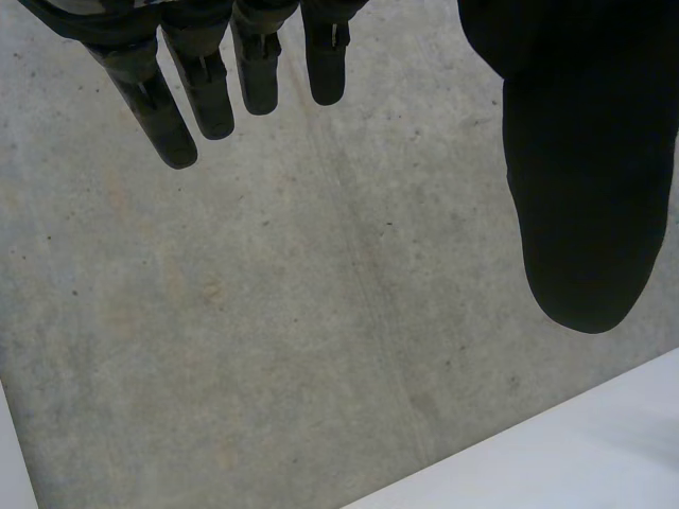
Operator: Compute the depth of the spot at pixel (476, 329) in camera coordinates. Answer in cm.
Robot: 77
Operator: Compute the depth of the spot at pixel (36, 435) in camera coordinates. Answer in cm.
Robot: 61
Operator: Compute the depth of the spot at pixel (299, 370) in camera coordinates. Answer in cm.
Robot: 69
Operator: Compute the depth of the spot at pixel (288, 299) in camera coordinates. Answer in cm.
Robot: 70
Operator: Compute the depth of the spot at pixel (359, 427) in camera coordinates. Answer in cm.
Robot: 71
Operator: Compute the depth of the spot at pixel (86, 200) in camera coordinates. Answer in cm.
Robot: 65
